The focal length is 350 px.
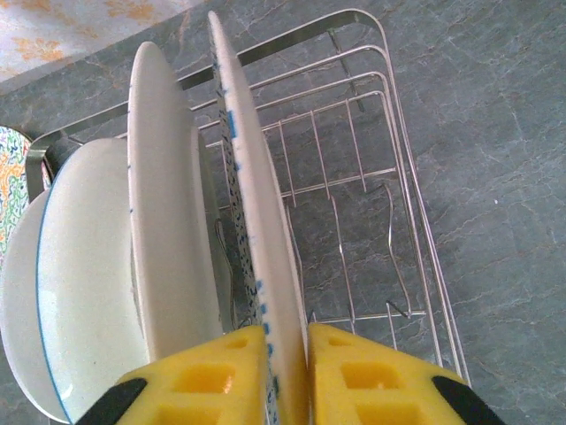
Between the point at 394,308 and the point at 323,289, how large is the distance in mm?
62

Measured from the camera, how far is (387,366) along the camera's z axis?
0.069 m

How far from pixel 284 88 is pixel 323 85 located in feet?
0.125

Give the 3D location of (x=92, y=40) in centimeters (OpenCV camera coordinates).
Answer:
(-22.7, -19.8, 40.0)

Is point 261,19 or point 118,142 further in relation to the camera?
point 261,19

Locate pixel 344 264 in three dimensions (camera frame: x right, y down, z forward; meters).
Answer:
(0.050, 0.047, 0.299)

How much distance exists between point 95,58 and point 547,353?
0.540 metres

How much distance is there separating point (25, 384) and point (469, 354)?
0.295m

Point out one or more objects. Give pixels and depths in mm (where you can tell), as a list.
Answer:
- rack (405,133)
- blue-speckled plate (252,204): 74 mm

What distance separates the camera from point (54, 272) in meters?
0.143

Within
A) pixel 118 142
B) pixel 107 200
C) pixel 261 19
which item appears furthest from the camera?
pixel 261 19

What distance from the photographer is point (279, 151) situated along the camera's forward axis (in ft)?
1.069

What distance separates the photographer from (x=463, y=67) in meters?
0.268

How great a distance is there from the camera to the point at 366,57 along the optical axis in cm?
29.7

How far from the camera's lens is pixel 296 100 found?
32.0 cm

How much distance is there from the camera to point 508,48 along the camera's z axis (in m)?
0.257

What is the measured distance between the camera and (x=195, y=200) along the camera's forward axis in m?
0.140

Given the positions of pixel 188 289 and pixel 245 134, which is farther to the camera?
pixel 188 289
